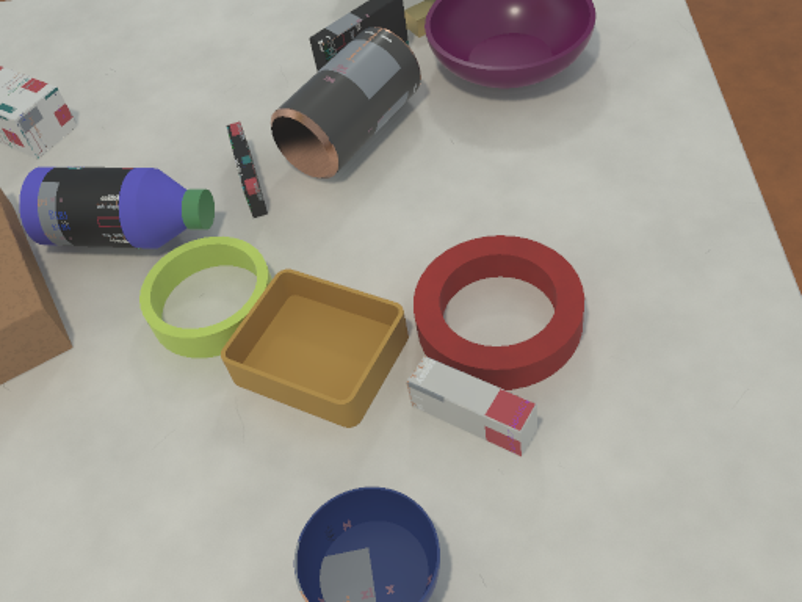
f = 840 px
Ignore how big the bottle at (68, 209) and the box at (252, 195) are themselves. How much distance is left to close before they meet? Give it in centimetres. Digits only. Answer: 2.3
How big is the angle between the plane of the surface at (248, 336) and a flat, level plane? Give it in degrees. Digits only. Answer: 89
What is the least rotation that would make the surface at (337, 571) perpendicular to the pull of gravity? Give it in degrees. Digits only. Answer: 0
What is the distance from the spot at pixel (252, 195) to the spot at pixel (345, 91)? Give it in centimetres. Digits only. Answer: 10.6
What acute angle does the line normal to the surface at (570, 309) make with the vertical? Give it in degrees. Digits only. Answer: 0
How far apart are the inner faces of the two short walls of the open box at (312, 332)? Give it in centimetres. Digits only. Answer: 9.2
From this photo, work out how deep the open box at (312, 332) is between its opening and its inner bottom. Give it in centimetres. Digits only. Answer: 2.5
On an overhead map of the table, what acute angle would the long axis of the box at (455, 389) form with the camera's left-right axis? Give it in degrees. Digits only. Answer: 31
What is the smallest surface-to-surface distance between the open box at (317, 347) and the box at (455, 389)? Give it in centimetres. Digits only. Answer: 2.5
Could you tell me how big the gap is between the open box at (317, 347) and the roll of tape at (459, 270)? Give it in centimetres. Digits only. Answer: 0.6
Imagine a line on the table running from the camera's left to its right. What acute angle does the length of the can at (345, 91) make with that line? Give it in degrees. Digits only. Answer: 55
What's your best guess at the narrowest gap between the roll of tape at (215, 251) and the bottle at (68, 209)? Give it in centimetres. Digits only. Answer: 0.9
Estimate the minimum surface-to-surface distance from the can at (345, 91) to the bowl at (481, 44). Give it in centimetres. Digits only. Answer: 1.8
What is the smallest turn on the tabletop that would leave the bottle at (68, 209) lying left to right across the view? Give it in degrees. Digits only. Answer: 9
